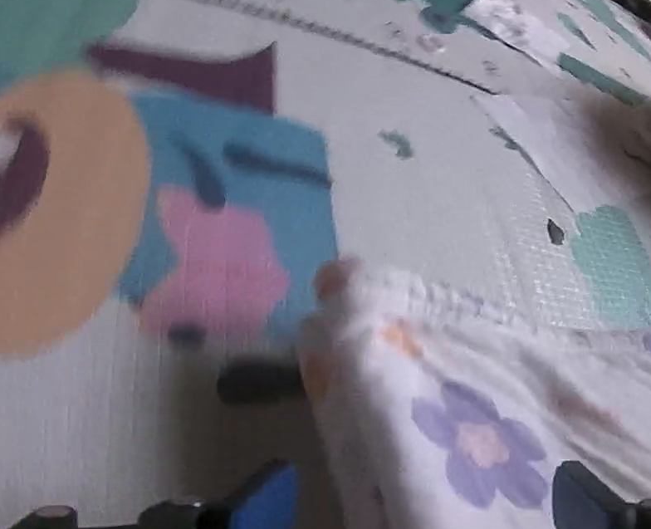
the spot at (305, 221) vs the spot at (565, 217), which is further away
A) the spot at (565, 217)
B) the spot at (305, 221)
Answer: A
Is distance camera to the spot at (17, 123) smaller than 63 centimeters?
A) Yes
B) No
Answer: A
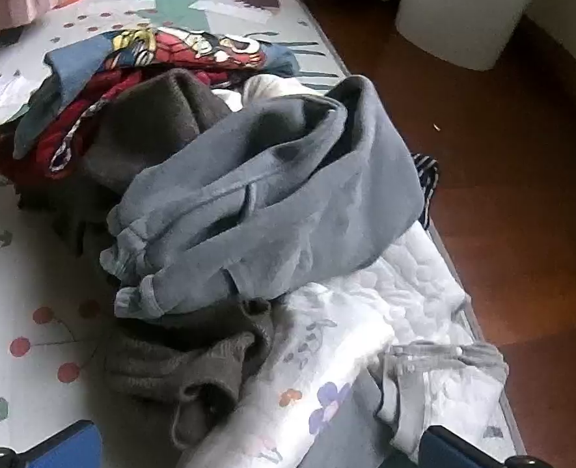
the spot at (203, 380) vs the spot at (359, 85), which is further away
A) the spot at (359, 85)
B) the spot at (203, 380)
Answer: A
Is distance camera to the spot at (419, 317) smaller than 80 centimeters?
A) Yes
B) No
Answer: A
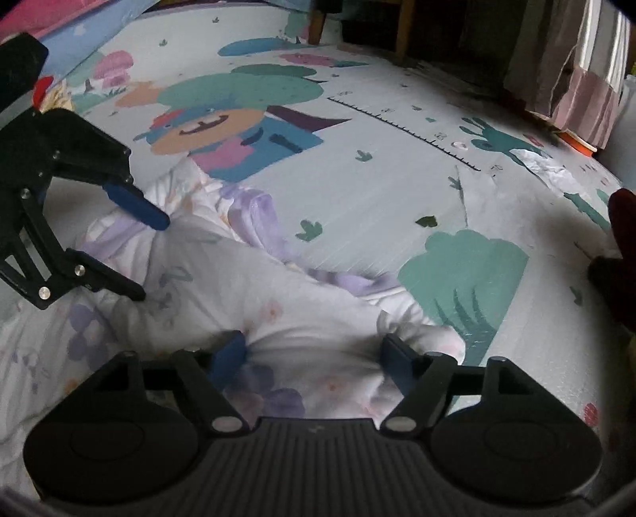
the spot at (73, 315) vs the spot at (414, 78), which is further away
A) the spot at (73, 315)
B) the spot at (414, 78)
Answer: B
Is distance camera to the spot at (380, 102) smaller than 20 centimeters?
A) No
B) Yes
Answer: A
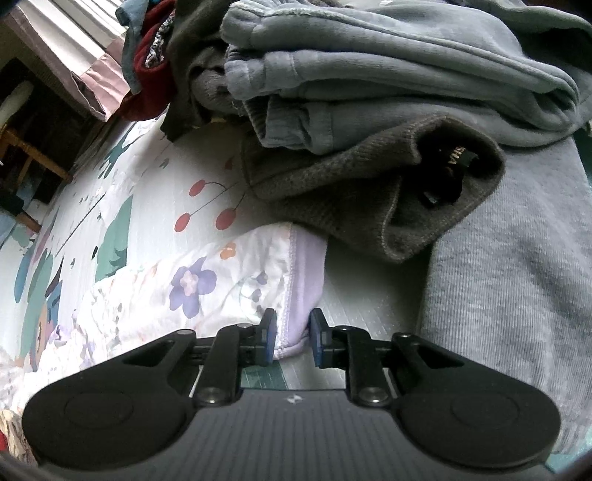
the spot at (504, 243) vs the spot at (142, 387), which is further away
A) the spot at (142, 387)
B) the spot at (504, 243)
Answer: B
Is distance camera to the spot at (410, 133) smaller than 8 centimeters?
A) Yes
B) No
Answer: B
